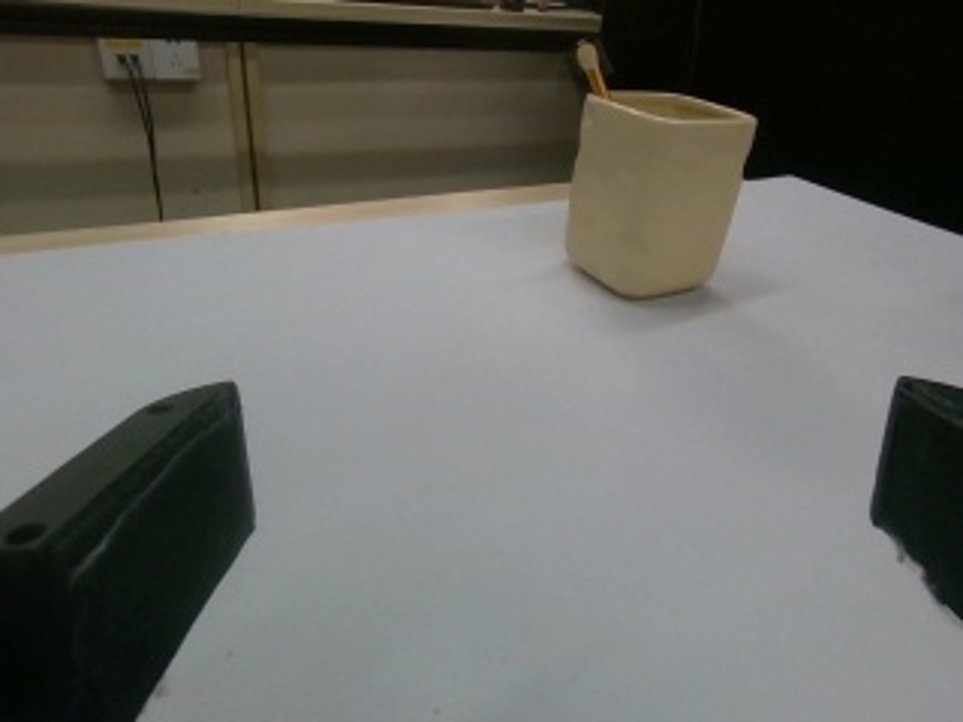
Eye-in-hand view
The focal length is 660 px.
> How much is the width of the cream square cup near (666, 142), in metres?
0.097 m
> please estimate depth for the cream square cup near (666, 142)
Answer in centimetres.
35.5 cm
